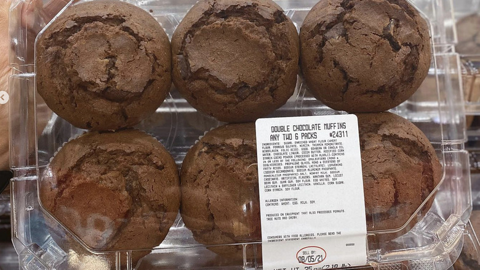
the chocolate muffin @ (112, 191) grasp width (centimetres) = 10
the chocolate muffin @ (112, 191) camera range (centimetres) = 43
